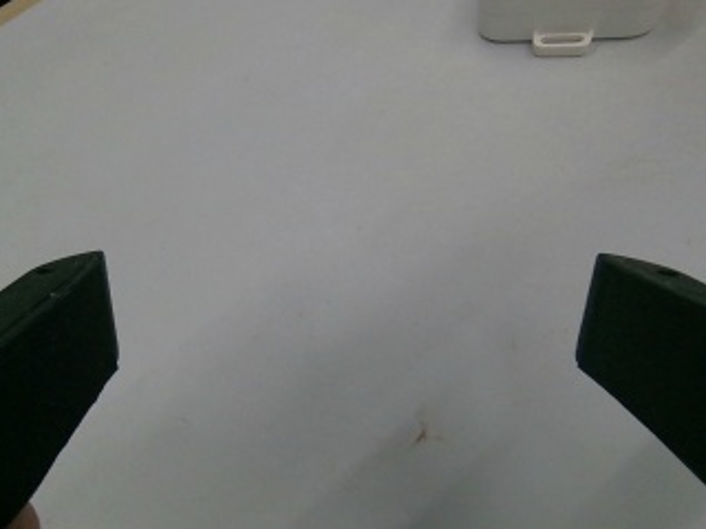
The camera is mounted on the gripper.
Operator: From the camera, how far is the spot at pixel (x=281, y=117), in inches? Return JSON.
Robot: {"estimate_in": 9}
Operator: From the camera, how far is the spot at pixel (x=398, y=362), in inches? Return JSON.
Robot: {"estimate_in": 6}
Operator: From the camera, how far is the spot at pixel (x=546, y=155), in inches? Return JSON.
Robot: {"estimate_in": 7}
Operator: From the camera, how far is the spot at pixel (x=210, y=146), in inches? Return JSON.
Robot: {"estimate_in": 9}
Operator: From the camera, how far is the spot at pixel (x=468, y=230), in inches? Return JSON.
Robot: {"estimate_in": 7}
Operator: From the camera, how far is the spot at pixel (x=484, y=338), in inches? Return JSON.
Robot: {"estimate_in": 6}
